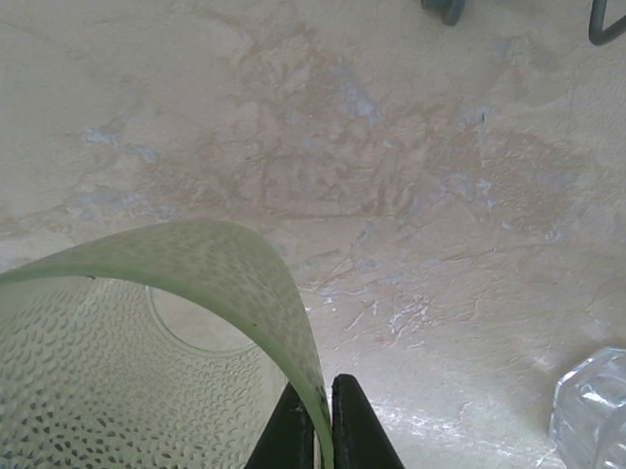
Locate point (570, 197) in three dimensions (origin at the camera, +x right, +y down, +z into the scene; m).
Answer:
(0.115, -0.016, 0.207)

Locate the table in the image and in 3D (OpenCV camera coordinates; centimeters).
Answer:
(440,193), at (5.8, -1.9, 21.2)

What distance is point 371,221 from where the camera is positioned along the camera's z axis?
0.22m

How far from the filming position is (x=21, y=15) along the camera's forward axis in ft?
0.75

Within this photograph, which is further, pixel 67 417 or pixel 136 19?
pixel 136 19

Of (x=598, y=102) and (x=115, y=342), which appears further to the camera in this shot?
(x=598, y=102)

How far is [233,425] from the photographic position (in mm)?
142

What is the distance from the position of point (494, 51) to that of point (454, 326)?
12.5cm

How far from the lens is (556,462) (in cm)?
21.1

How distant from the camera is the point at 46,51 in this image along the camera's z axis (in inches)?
8.97

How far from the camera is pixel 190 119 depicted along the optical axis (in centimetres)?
22.2

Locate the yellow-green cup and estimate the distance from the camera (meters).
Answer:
(115, 361), 0.146 meters

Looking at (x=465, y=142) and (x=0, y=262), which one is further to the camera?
(x=0, y=262)

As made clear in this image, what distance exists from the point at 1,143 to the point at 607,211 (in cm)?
28.9

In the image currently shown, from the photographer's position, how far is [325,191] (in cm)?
21.7

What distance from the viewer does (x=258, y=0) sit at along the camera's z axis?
21.7 cm

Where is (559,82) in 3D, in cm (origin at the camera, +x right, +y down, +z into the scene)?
(10.9, -6.7, 20.5)

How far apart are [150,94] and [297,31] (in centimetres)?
7.5

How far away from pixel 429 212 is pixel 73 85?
18.1cm
